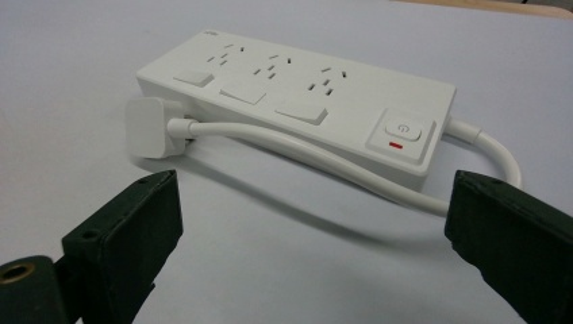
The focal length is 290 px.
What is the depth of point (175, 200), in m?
0.088
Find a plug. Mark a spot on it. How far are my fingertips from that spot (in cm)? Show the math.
Where the fingertips would meet: at (309, 178), depth: about 11.2 cm
Plug: at (150, 111), depth: about 17.0 cm
Forward = object depth - fingertip depth = 17.0 - 11.2 = 5.8 cm
Right of the fingertips: about -8.7 cm
Down from the fingertips: about -3.6 cm
Total distance = sqrt(forward^2 + right^2 + down^2) = sqrt(5.8^2 + (-8.7)^2 + (-3.6)^2) = 11.1 cm
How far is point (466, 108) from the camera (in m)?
0.208
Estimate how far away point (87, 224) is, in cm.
6.4
